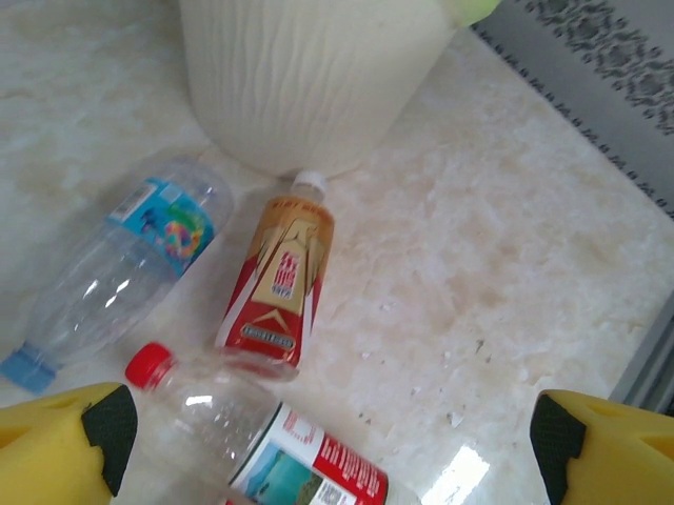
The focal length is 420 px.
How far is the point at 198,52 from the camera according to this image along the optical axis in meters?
0.336

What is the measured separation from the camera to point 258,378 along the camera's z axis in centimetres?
33.0

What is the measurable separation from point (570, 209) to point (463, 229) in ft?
0.555

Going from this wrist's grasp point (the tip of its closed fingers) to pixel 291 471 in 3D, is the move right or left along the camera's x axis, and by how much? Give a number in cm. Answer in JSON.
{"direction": "left", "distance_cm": 2.5}

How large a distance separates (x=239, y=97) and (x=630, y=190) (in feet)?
1.787

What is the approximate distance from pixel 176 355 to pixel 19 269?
140mm

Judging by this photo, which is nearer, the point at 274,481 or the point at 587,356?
the point at 274,481

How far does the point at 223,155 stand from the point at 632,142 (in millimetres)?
606

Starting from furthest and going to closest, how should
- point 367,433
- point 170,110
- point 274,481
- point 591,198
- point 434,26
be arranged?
point 591,198, point 170,110, point 367,433, point 434,26, point 274,481

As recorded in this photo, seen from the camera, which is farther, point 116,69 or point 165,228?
point 116,69

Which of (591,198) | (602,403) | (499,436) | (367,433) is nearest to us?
(602,403)

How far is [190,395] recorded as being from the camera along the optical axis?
12.44 inches

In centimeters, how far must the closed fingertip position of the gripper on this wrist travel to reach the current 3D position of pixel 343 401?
26.6

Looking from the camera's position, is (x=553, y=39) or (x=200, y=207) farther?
(x=553, y=39)

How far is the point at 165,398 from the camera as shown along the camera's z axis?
31.1cm

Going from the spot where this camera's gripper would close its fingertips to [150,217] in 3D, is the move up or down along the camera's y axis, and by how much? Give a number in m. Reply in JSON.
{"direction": "up", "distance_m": 0.062}

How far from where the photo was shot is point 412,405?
14.12 inches

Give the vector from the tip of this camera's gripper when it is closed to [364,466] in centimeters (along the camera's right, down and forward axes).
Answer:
(2.3, 10.8, 18.4)

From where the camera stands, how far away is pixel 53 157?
368 millimetres

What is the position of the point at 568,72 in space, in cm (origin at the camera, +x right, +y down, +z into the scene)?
(37.0, -28.6, 63.6)

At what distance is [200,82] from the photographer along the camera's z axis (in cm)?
36.5

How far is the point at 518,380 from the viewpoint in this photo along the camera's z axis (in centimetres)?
39.7

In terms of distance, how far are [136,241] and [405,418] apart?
0.257 meters

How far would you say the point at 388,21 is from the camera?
25.7 centimetres

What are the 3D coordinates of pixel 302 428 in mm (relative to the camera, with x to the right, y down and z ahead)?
(-18, 115, 275)

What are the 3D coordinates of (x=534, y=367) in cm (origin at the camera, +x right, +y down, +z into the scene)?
(20.3, 11.1, 40.7)

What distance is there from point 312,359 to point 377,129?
21.9 centimetres
